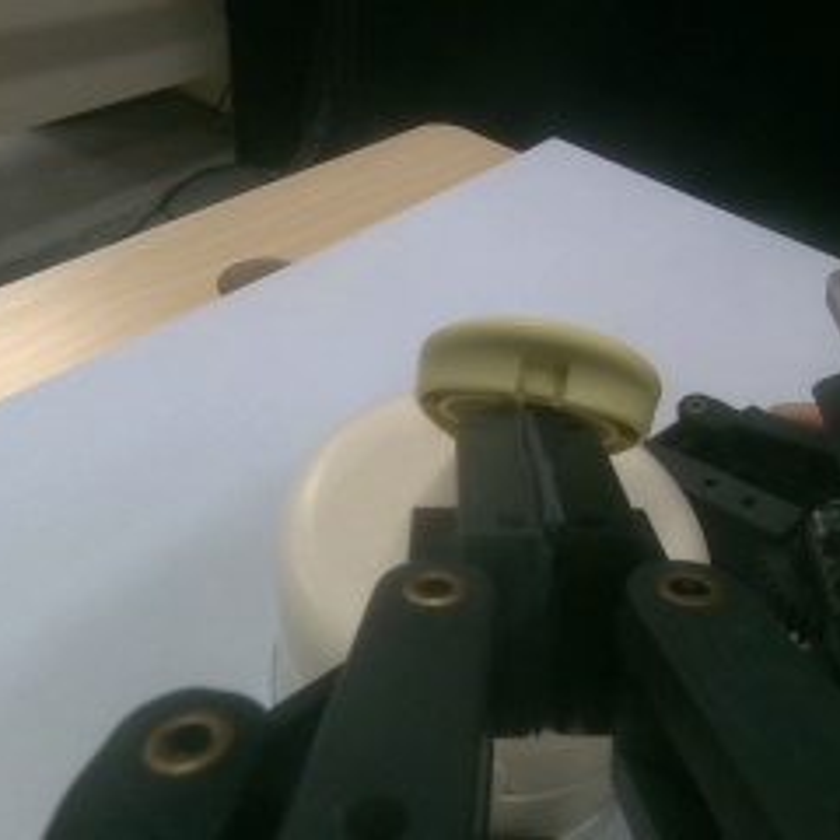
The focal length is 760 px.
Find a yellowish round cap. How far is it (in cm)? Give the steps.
Pixel: (537, 369)
Endpoints: (417, 368), (661, 396)
Apparent size = sqrt((661 - 417)**2 + (396 - 368)**2) = 246 px
Physical size ~ 3.5 cm
Depth = focal length * physical size / apparent size = 760 * 3.5 / 246 = 10.8 cm
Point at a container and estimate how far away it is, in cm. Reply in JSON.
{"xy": [358, 509], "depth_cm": 13.0}
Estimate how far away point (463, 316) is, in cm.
37.1
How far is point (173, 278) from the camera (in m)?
0.40
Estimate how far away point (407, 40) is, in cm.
109.9
